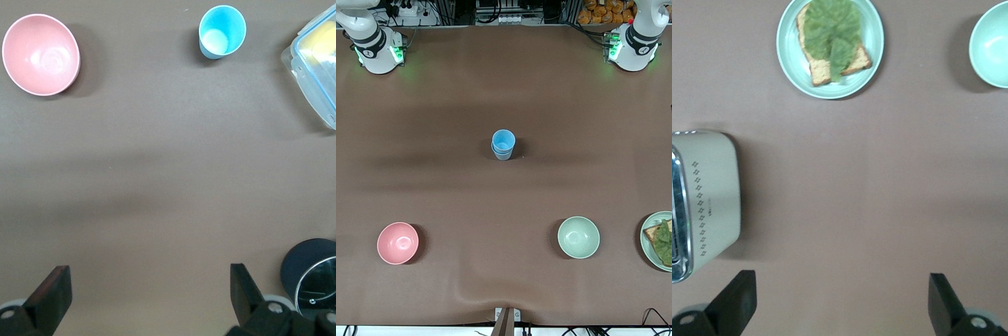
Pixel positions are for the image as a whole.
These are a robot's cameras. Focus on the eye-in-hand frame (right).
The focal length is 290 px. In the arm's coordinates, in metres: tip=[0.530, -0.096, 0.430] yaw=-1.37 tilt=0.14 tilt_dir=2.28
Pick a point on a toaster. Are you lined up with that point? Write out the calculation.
Toaster: at (678, 207)
Spot straight below the gripper: (882, 175)
Error right in the picture ≈ -0.315 m
Error up in the picture ≈ -0.026 m
Picture right, in the arm's axes = (cos(yaw), sin(yaw)) = (cos(-1.37), sin(-1.37)) = (0.199, -0.980)
Picture up, in the arm's axes = (-sin(yaw), cos(yaw)) = (0.980, 0.199)
Move = error right × picture right + error up × picture up = -0.315 × (0.199, -0.980) + (-0.026) × (0.980, 0.199) = (-0.088, 0.304) m
New position = tip + move = (0.530, -0.096) + (-0.088, 0.304) = (0.442, 0.208) m
Length of the move = √((-0.088)² + 0.304²) = 0.316 m
Lined up (within 0.02 m)? 0.316 ≥ 0.02, so no
